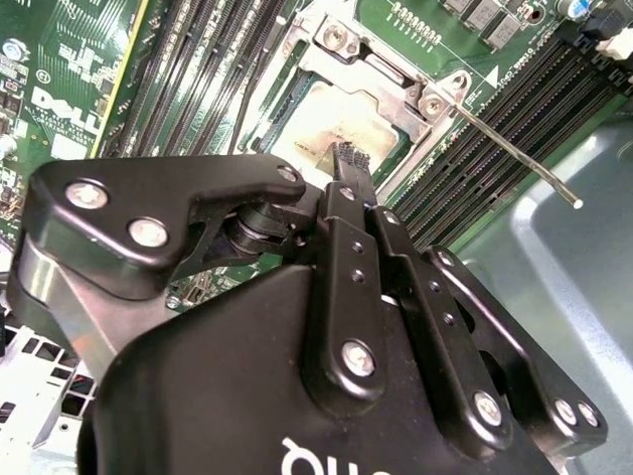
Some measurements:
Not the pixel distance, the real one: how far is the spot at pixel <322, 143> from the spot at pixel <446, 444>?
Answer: about 12.4 centimeters
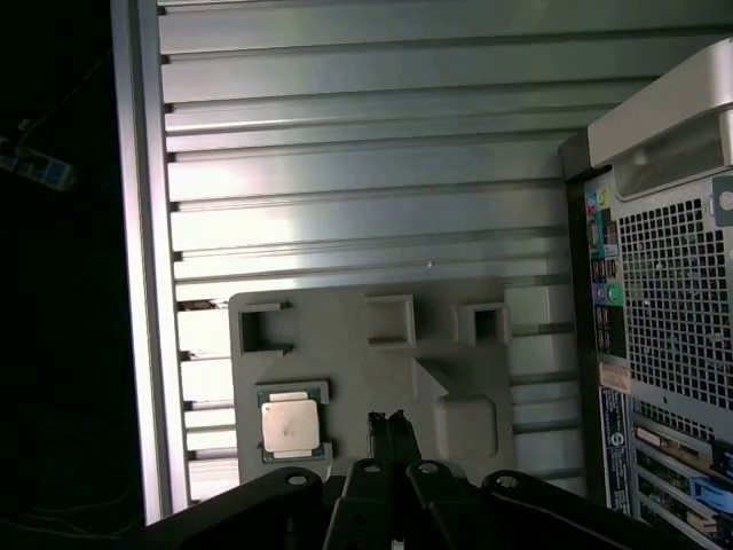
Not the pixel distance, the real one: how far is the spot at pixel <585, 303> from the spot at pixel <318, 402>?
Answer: about 22.0 centimeters
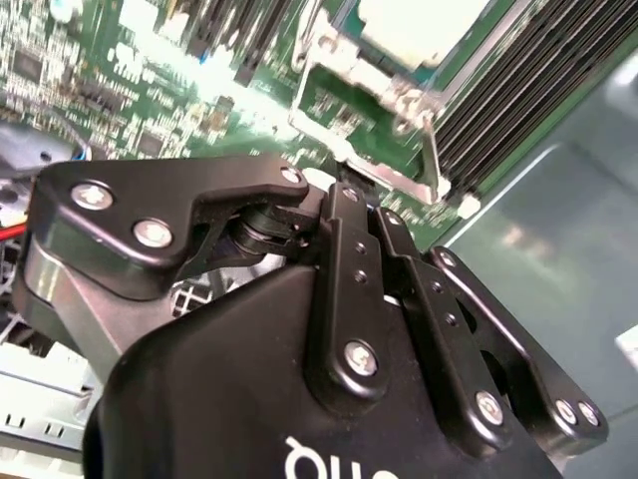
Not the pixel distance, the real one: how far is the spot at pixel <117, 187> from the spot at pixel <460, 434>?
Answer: about 7.9 centimeters
